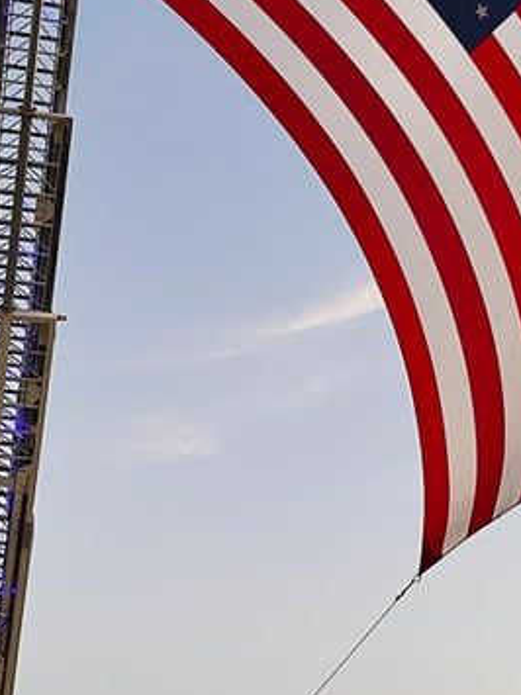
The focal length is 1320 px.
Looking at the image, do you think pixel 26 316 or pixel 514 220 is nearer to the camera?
pixel 514 220

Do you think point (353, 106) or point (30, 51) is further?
point (30, 51)

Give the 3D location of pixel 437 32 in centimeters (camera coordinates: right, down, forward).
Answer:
(121, -216, 900)

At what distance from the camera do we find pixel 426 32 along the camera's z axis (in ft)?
29.5

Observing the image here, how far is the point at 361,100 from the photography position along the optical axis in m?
9.07

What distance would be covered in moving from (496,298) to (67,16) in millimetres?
8997

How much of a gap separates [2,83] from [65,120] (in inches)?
35.3

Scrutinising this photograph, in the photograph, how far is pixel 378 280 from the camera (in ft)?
30.3

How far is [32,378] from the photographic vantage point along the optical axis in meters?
17.5

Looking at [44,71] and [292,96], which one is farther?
[44,71]

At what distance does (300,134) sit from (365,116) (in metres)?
0.46

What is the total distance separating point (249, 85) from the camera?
29.8ft

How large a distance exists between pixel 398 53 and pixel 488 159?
37.9 inches

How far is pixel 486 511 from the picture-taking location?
912cm

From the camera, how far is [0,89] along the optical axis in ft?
54.4

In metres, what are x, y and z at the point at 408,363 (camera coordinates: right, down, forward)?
(1.03, 0.11, 9.19)

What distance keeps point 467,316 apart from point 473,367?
359 millimetres

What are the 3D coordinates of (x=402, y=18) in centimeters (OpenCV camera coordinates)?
(97, -224, 898)

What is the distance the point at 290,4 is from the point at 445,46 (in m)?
1.10

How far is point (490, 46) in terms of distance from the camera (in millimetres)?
9057

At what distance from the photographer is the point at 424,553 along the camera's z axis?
8.94m
